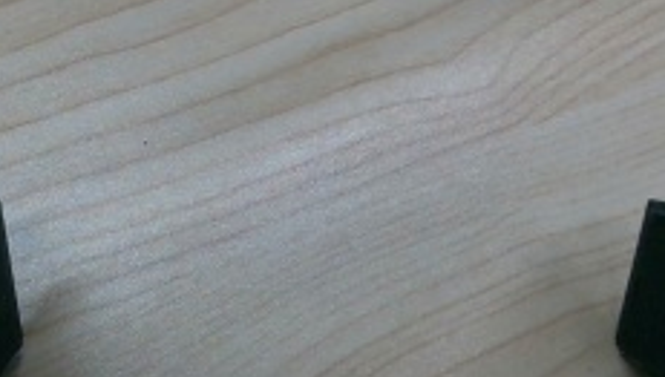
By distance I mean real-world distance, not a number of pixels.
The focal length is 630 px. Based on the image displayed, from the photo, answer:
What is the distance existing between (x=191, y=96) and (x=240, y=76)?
1.1 cm

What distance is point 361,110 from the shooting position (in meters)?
0.126

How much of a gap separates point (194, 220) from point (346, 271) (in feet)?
0.094

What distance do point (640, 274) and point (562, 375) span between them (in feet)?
0.079

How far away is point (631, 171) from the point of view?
126 mm

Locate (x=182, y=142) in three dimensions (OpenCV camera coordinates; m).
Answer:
(-0.029, -0.009, 0.119)

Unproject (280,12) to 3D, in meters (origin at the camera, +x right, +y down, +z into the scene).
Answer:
(-0.012, -0.038, 0.137)

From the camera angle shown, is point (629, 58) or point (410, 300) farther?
point (629, 58)

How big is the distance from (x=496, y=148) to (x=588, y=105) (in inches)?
0.90

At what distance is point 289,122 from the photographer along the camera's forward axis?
4.85 inches

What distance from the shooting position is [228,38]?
132mm

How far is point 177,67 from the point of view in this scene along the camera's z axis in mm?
127

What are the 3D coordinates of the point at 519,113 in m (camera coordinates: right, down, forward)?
(0.037, -0.015, 0.130)

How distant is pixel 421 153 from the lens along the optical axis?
4.84 inches

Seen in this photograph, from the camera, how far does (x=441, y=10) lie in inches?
5.58

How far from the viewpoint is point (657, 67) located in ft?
0.457

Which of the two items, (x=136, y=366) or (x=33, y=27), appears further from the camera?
(x=33, y=27)

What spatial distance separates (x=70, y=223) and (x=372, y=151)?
0.190ft

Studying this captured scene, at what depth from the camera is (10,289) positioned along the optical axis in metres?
0.081

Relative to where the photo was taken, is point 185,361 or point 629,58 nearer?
point 185,361

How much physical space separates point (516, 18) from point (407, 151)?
4.4 cm
